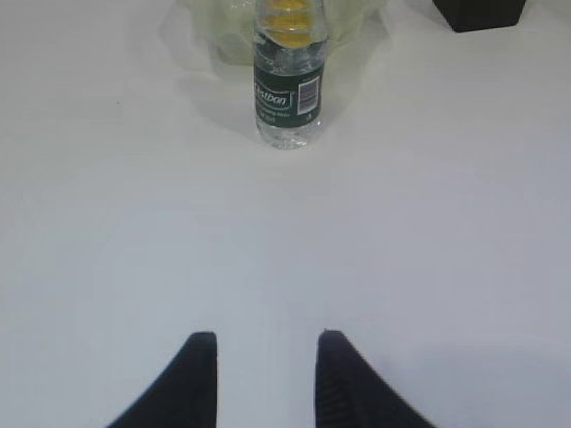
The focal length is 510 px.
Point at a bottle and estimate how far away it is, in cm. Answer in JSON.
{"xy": [290, 26], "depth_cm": 37.8}
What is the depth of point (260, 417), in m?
0.324
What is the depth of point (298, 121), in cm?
44.0
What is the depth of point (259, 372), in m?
0.342
